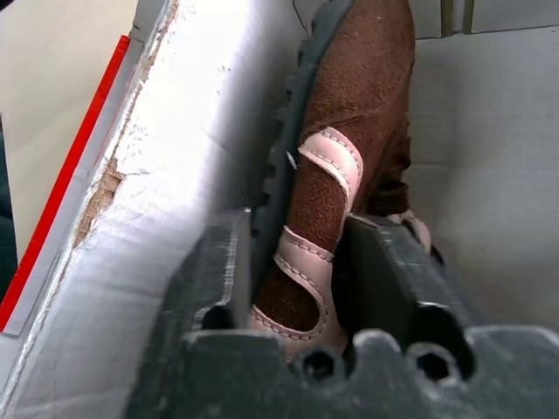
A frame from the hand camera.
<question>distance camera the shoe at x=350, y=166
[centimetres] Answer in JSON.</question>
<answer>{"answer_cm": 9.8}</answer>
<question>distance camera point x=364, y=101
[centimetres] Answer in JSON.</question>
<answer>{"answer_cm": 10.1}</answer>
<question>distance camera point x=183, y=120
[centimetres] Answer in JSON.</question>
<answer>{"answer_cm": 10.9}</answer>
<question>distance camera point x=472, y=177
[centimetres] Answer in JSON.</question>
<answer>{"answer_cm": 14.9}</answer>
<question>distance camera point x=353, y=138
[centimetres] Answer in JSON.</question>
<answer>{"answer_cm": 9.9}</answer>
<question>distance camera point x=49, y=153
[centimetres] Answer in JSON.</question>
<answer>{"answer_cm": 31.3}</answer>
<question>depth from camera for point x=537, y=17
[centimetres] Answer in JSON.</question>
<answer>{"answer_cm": 15.3}</answer>
